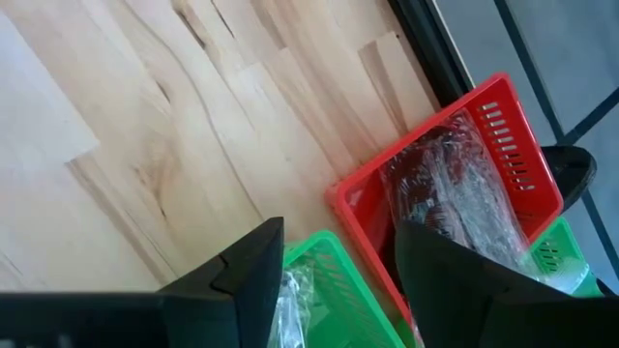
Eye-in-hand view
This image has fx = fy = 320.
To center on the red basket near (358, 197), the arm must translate right.
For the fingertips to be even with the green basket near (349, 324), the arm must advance 3in.
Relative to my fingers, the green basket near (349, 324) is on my right.
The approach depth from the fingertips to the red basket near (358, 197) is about 5in.
